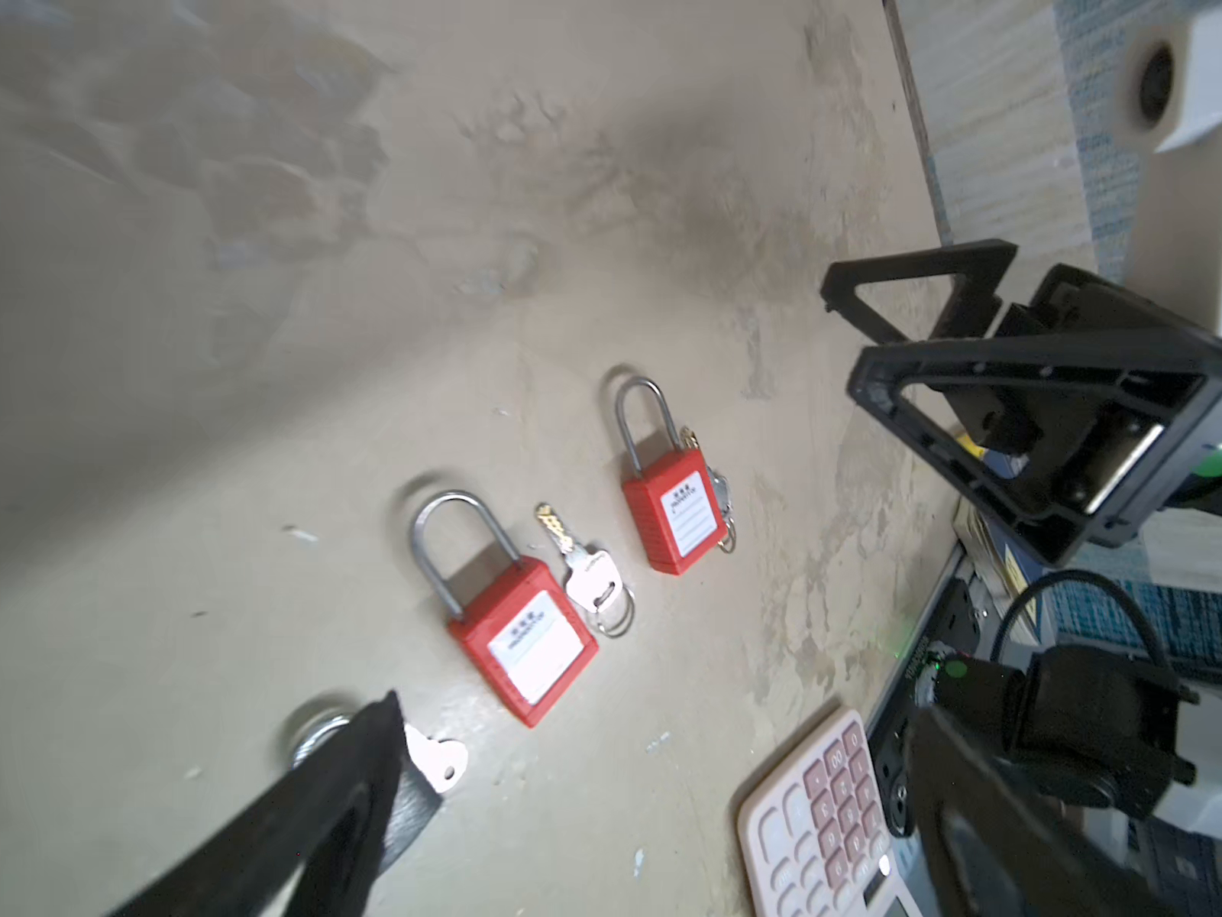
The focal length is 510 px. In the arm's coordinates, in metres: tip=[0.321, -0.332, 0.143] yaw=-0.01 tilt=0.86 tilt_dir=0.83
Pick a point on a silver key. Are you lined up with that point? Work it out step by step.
Silver key: pixel (438, 765)
Going straight down, the gripper lands at: (458, 634)
Error right in the image: about 0.000 m
Error up in the image: about -0.046 m
Image right, in the arm's axes = (cos(yaw), sin(yaw)) = (cos(-0.01), sin(-0.01)) = (1.000, -0.010)
Image up, in the arm's axes = (-sin(yaw), cos(yaw)) = (0.010, 1.000)
Move = error right * image right + error up * image up = 0.000 * (1.000, -0.010) + (-0.046) * (0.010, 1.000) = (0.000, -0.046) m
Goal = tip + move = (0.321, -0.332) + (0.000, -0.046) = (0.321, -0.378) m
Distance to move = sqrt(0.000^2 + (-0.046)^2) = 0.046 m
Lined up (within 0.02 m)? 0.046 >= 0.02, so no
